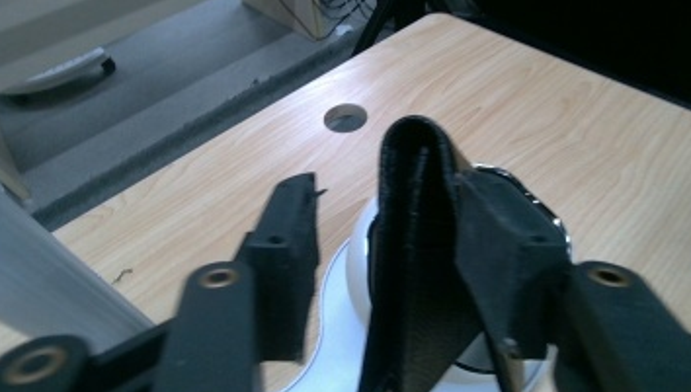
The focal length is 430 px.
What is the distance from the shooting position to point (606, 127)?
1.394 ft

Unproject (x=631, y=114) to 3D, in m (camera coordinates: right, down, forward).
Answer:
(0.298, -0.085, 0.435)

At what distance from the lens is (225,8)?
185.8 cm

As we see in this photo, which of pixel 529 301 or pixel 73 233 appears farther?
pixel 73 233

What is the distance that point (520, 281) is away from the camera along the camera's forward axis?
0.07 metres

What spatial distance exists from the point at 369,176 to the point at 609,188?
217 mm

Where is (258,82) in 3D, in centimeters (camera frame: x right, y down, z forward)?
(-30.4, -39.8, 147.6)

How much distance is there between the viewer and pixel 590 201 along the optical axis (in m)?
0.37

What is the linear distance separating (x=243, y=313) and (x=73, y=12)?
128.8 cm

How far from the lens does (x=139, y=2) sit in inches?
45.10

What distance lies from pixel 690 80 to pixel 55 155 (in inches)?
67.35

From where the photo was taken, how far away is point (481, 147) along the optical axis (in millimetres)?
424

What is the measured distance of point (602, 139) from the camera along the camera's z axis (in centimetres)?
41.7

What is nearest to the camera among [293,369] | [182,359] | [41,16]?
[182,359]

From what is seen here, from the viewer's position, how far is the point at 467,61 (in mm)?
518

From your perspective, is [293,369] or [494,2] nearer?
[293,369]

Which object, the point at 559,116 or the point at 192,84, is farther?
the point at 192,84

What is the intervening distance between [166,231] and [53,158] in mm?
1193

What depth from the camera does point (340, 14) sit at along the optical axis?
5.522ft

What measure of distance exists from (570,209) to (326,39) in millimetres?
1413

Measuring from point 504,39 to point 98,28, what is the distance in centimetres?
106.5

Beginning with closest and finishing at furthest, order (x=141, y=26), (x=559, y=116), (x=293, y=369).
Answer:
(x=293, y=369) < (x=559, y=116) < (x=141, y=26)

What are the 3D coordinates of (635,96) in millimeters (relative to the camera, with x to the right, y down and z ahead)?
(314, -108, 451)
